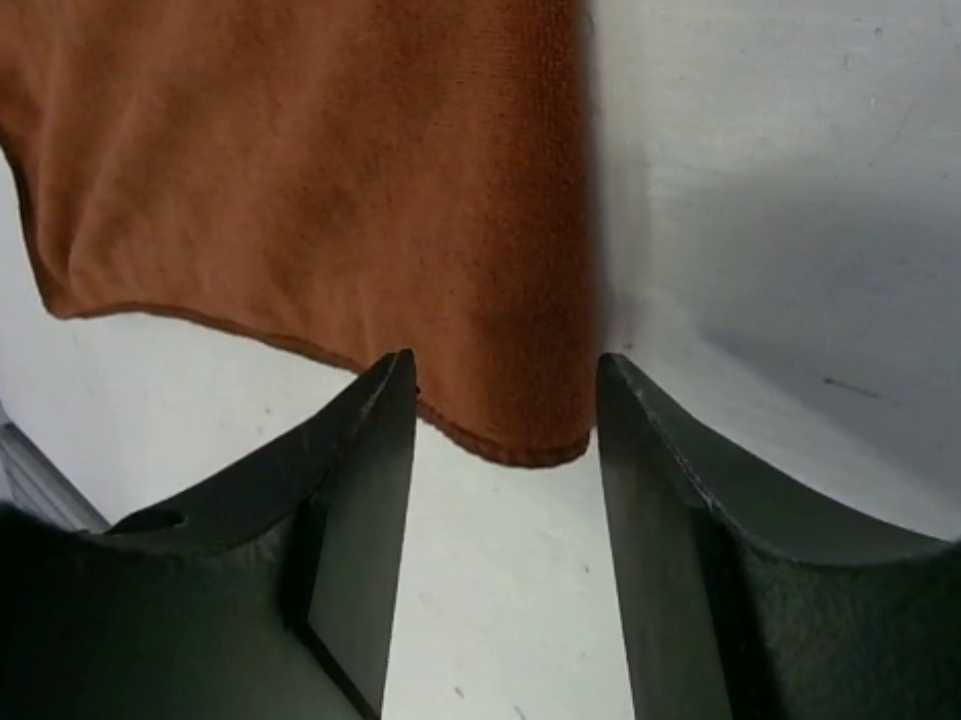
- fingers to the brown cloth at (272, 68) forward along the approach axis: 9.4 centimetres
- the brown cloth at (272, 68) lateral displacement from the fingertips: left: 6.2 centimetres
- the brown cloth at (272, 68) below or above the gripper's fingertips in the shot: above
